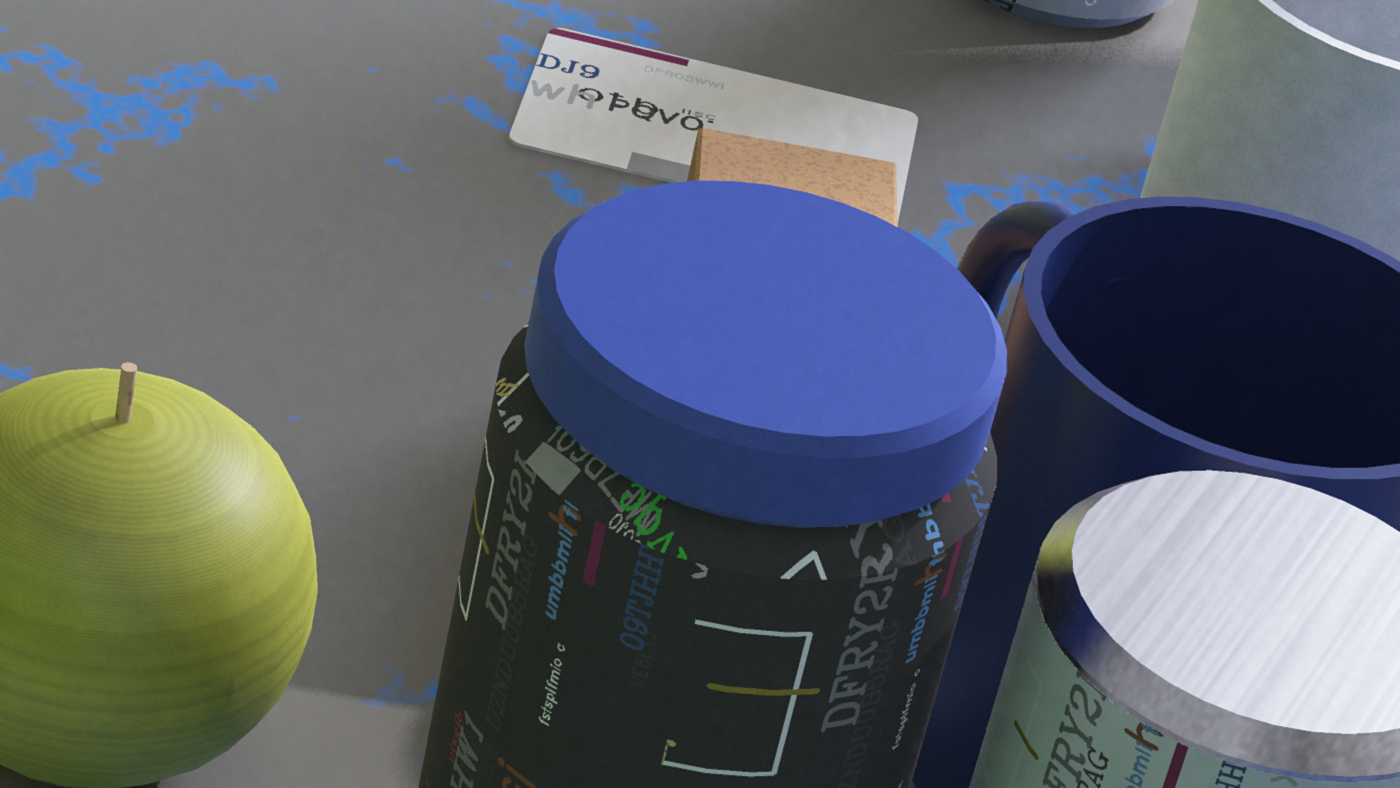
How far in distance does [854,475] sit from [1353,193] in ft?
1.00

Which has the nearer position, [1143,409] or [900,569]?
[900,569]

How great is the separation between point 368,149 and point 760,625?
1.072 feet

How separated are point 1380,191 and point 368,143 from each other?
0.697 ft

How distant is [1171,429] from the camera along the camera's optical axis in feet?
2.01

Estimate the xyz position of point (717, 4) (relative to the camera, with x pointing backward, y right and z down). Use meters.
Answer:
(-0.902, 0.004, -0.091)

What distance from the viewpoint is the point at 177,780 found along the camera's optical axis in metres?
0.65

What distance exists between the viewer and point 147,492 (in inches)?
23.85

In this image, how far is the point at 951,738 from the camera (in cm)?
66.7

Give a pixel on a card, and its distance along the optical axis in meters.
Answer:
[682, 95], 0.863 meters

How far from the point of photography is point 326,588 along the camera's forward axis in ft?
2.28

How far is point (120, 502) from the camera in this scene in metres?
0.60

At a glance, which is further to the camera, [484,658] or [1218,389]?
[1218,389]

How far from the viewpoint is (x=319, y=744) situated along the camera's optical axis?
0.66m

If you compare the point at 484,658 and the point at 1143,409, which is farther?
the point at 1143,409

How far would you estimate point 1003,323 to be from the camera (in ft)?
2.66

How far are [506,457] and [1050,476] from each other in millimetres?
133

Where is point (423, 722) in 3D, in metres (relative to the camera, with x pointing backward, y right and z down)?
(-0.670, -0.048, 0.057)
